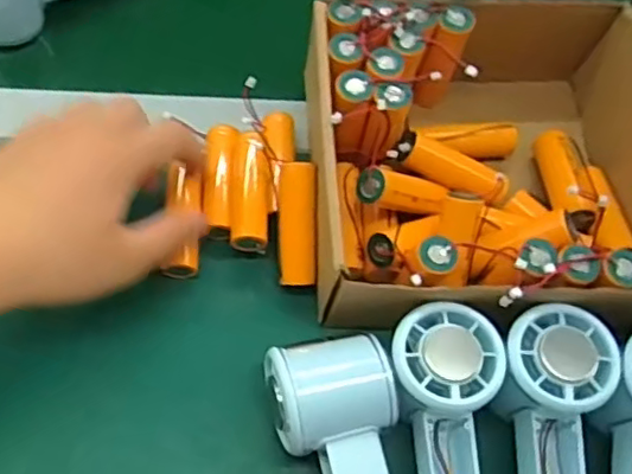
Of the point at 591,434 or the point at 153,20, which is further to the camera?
the point at 153,20

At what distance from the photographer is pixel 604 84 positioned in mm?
468

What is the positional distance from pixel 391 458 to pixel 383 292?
0.087 metres

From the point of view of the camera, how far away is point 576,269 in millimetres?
373

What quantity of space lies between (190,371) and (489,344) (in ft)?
0.551

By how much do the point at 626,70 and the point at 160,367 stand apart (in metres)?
0.332

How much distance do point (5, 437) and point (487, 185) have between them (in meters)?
0.313

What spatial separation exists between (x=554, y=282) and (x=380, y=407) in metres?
0.110

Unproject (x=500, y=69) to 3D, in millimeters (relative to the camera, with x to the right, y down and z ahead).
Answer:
(123, -112, 495)

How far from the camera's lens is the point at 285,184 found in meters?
0.406

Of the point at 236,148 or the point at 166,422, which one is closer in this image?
the point at 166,422

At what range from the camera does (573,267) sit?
0.373 meters

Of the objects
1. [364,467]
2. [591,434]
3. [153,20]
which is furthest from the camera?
[153,20]

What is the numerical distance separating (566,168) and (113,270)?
11.00 inches

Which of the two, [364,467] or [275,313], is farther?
[275,313]

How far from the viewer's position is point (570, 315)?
372mm

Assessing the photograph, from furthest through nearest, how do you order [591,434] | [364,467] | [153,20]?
[153,20]
[591,434]
[364,467]

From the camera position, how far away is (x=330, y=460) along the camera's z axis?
0.343 meters

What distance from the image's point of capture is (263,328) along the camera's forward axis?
0.411m

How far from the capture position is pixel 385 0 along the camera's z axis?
0.433m

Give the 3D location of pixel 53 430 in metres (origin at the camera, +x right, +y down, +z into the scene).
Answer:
(-0.149, 0.110, 0.372)

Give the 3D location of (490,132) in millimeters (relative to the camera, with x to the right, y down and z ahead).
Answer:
(111, -66, 468)

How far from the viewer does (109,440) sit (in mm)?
372
